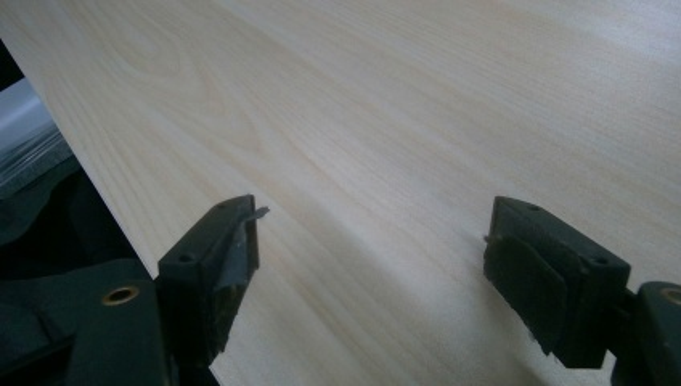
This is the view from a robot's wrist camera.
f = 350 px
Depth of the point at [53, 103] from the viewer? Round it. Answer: About 0.19 m.
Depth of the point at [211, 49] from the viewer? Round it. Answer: About 0.19 m.
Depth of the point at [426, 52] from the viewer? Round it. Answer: About 0.16 m.
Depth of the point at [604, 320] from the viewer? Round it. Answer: About 0.06 m.
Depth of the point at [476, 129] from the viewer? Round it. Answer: About 0.14 m.
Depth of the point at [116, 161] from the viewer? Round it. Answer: About 0.17 m.
